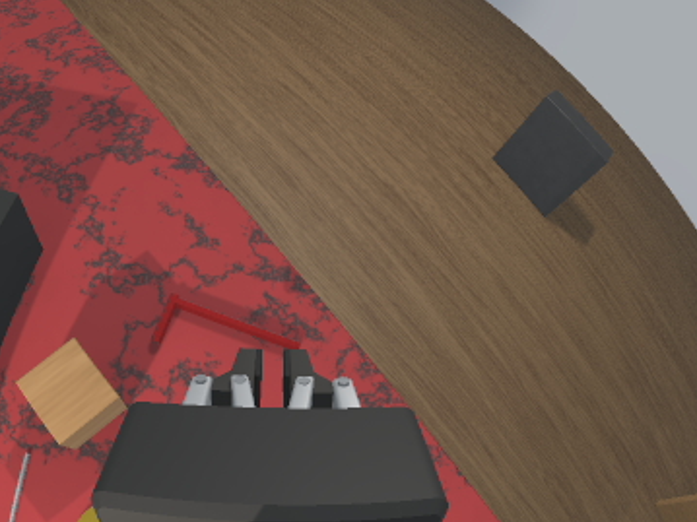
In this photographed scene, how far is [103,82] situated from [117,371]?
245mm

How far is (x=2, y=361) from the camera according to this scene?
17.7 cm

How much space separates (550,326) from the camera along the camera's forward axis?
1.730 m

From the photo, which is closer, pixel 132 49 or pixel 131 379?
pixel 131 379

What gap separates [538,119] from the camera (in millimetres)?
1845

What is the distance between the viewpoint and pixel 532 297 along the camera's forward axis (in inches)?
69.47

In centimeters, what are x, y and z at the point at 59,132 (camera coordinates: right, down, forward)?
(-21.1, -10.1, 25.8)

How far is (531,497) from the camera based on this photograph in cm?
131.6

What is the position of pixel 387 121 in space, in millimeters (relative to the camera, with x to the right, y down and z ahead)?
(197, -653, 1949)

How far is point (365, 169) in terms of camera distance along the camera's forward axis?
1729mm

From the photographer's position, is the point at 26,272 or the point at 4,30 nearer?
the point at 26,272

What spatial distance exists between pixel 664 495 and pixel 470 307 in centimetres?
160.3

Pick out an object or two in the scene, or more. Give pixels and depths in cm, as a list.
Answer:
- hex key (218, 319): 23.6 cm
- cube (70, 394): 15.8 cm

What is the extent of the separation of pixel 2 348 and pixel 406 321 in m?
1.340

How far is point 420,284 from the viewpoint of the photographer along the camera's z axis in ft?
5.085

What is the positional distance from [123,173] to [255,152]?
4.458 ft

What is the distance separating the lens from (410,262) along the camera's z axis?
158.0 centimetres
